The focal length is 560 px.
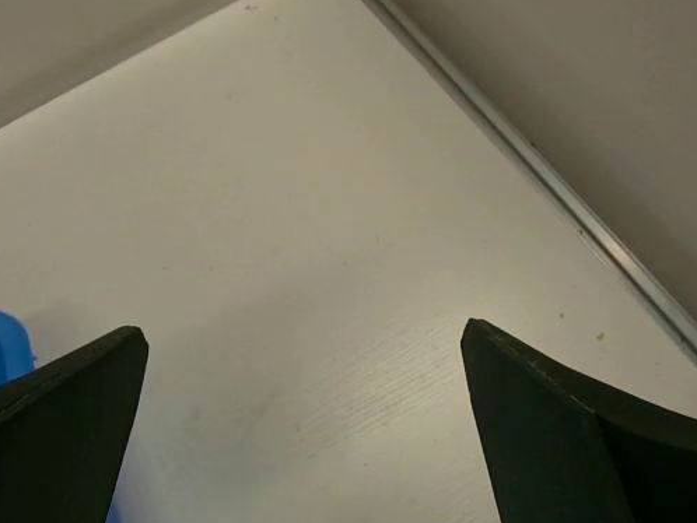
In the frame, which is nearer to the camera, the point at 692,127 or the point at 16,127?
the point at 692,127

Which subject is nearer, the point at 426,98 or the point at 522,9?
the point at 522,9

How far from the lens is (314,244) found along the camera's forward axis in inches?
19.56

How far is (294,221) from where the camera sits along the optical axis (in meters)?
0.510

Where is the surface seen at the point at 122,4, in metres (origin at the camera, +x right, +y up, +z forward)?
(-0.259, 0.295, 0.619)

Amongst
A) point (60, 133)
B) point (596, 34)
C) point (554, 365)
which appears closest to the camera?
point (554, 365)

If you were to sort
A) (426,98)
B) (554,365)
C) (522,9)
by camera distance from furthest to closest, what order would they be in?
(426,98), (522,9), (554,365)

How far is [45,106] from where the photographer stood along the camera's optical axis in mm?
634

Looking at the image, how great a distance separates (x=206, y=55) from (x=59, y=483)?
611 millimetres

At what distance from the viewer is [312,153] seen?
1.781 ft

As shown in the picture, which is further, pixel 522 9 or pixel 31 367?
pixel 522 9

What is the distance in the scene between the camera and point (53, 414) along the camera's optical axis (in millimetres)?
96

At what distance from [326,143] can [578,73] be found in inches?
9.07

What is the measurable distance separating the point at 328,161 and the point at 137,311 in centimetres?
22.6

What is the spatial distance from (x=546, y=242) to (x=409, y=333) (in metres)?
0.138

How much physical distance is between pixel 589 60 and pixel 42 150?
55.5cm

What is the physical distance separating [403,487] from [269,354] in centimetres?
14.8

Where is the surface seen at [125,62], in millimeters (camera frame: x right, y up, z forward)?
(-267, 239, 646)

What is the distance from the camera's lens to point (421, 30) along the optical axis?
61.4cm

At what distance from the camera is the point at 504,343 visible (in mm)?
123

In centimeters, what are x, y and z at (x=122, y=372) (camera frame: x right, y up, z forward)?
(-5.4, -2.7, 12.9)

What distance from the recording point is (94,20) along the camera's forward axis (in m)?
0.615

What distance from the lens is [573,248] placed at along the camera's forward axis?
462 mm
